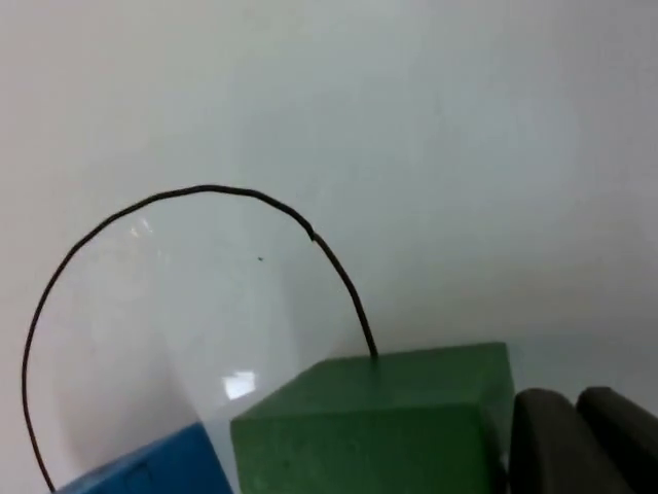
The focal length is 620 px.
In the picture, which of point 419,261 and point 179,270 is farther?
point 179,270

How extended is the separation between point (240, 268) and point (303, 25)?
0.226ft

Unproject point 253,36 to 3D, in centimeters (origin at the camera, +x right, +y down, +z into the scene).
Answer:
(-2.0, -6.3, 17.4)

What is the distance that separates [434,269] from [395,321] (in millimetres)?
18

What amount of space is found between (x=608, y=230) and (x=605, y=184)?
10 mm

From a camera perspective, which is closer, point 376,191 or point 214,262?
point 376,191

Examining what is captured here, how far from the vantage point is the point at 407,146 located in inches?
6.33

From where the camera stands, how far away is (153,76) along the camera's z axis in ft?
0.61

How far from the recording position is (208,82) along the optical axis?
0.592 ft

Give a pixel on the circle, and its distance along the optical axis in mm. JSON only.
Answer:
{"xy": [207, 189], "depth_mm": 184}

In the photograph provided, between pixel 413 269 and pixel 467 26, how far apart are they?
6.1 cm

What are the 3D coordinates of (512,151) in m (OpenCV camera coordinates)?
(0.044, -0.027, 0.151)

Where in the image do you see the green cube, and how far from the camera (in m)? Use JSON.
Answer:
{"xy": [380, 417], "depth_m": 0.106}

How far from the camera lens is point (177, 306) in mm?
191

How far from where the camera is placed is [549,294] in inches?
5.94

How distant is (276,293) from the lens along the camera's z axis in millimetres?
178

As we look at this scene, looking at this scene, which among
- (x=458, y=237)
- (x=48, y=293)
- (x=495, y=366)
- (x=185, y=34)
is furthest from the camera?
(x=48, y=293)

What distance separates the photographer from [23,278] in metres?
0.21

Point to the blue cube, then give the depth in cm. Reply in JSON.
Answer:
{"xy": [155, 468], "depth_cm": 16.7}

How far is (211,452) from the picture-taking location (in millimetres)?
188
